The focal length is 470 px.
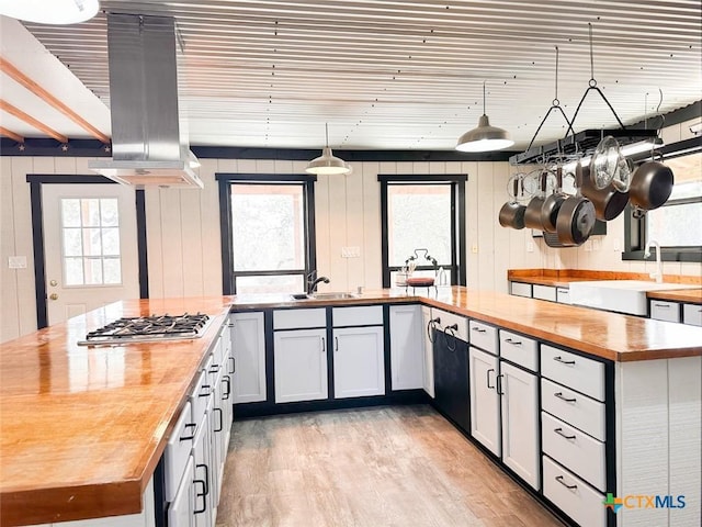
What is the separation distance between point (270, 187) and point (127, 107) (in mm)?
2895

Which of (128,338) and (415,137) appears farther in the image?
(415,137)

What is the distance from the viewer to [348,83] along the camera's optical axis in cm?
321

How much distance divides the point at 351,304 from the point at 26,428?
102 inches

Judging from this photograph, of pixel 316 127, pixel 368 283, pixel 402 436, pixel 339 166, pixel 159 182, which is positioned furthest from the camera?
pixel 368 283

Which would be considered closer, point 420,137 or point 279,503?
point 279,503

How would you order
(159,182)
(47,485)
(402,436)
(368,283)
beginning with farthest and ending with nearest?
(368,283) > (402,436) > (159,182) > (47,485)

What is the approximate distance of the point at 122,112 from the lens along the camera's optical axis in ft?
7.53

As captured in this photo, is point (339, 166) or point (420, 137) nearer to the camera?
point (339, 166)

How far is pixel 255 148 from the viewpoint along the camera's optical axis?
5.00 meters

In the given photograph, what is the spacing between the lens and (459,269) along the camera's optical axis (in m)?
5.52

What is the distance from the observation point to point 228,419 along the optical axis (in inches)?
113

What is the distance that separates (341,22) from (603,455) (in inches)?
85.7

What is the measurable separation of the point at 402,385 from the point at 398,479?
1.19m

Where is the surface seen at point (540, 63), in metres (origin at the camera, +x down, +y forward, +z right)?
(-1.23, 2.88, 1.16)

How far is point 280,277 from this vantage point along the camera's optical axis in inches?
207

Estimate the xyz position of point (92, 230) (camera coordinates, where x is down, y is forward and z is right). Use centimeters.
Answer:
(-33, 464, -255)

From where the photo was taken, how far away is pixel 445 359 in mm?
3154

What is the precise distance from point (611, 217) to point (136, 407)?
2185 mm

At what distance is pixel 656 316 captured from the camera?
3.30 meters

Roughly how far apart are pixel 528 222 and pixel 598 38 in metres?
1.04

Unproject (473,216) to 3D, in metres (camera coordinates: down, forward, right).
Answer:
(-0.55, 5.52, 1.44)

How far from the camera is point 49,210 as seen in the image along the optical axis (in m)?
4.56
